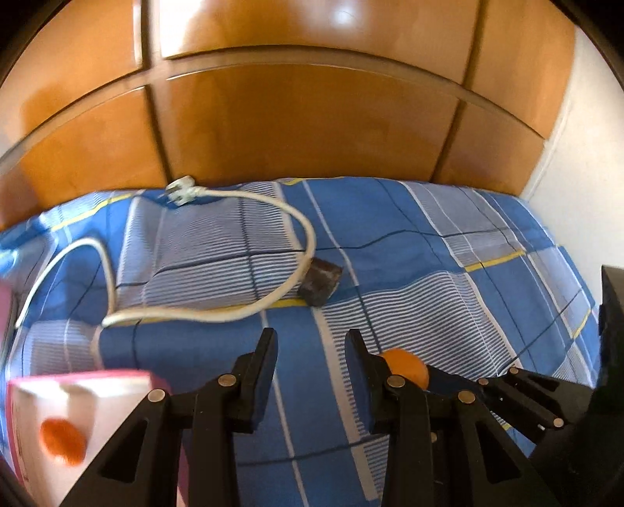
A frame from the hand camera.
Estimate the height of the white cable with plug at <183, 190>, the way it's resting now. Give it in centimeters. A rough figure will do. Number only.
3
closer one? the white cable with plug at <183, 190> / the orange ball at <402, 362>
orange ball
